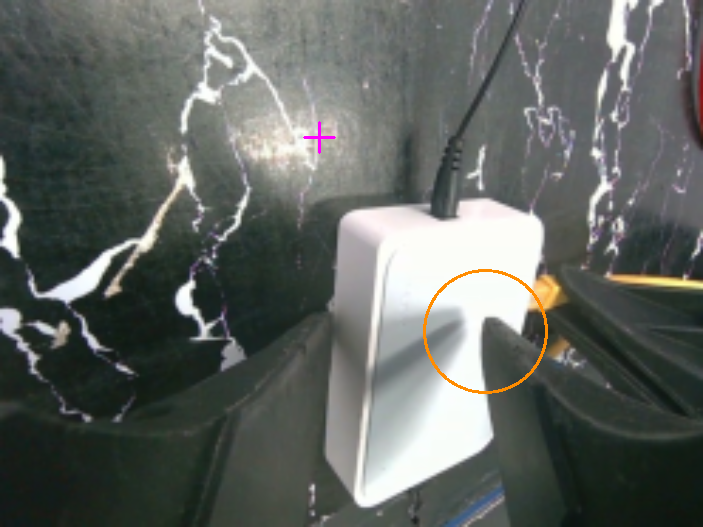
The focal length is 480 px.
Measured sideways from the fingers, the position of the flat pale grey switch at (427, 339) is 0.7 cm right.
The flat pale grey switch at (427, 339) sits 14.8 cm from the camera.
